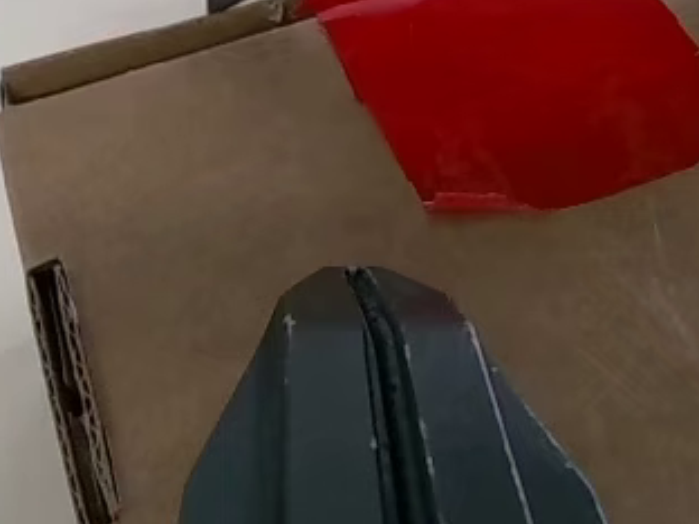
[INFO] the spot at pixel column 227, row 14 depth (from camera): 13.9 cm
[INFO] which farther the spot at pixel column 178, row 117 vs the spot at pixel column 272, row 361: The spot at pixel column 178, row 117
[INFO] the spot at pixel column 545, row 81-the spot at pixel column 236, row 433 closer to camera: The spot at pixel column 236, row 433
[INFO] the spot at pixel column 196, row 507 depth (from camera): 6.3 cm
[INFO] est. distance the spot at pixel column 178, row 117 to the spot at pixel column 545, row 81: 5.4 cm
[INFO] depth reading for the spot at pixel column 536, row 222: 11.7 cm
